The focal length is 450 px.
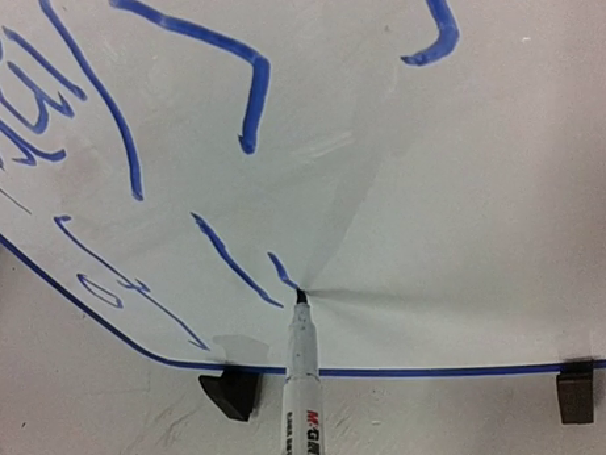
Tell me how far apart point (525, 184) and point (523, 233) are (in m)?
0.015

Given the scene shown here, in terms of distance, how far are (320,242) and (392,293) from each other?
2.9cm

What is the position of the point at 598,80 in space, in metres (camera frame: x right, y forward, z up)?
(0.052, 0.065, 0.026)

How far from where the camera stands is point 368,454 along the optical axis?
179mm

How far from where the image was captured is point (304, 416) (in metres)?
0.102

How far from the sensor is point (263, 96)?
0.089 m

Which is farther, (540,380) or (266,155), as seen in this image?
(540,380)

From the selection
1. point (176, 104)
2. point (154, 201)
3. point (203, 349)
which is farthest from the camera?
point (203, 349)

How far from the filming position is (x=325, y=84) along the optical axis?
83 mm

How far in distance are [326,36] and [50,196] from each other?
0.357ft

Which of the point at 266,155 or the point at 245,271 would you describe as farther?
the point at 245,271

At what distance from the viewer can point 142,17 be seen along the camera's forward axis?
79 mm

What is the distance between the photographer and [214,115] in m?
0.095

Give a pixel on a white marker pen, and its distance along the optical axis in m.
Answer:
[304,414], 0.102 m

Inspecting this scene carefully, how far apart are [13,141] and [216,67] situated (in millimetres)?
77

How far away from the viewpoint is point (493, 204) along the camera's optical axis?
0.310 ft

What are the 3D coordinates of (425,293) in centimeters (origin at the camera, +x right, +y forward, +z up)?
(3.5, 12.6, -1.9)

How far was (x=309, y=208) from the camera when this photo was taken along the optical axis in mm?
111
